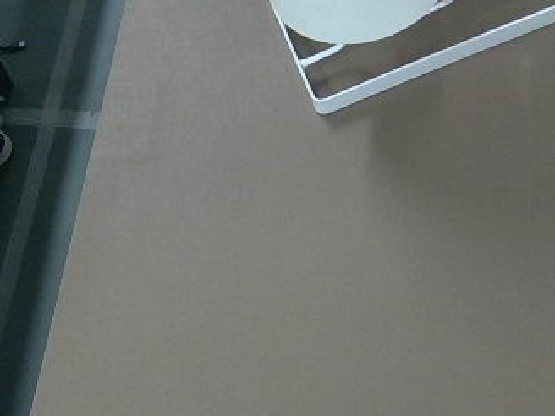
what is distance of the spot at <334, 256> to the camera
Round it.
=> 38 centimetres
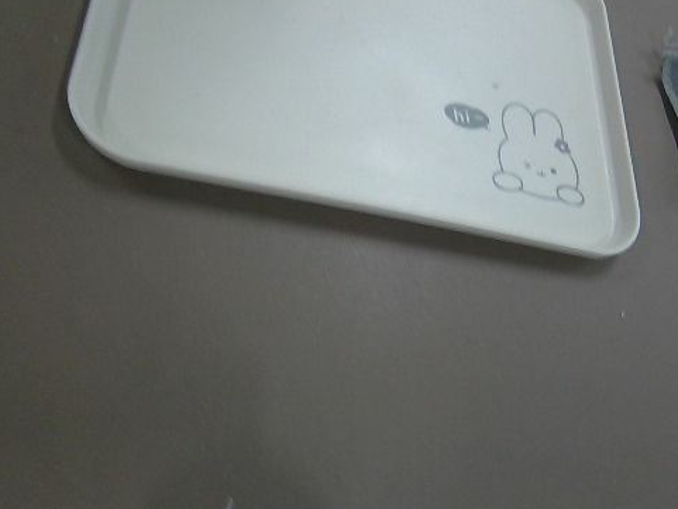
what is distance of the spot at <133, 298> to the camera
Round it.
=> 28 centimetres
